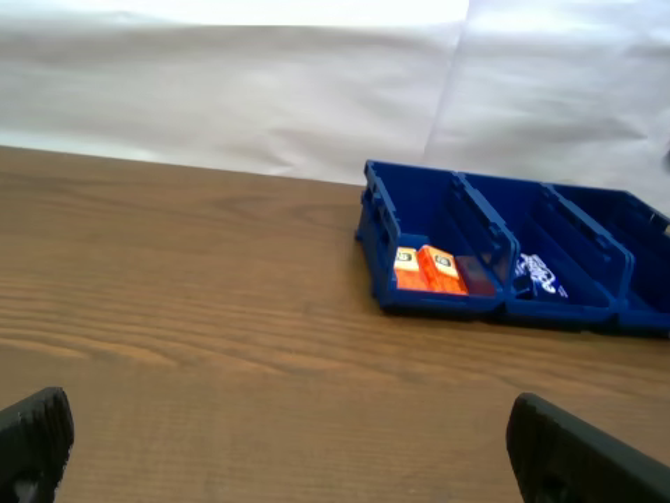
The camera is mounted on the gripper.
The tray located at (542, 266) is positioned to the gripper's right.
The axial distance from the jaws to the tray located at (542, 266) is 12.3 inches.
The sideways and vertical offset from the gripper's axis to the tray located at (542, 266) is 9.4 inches to the right and 4.9 inches down.
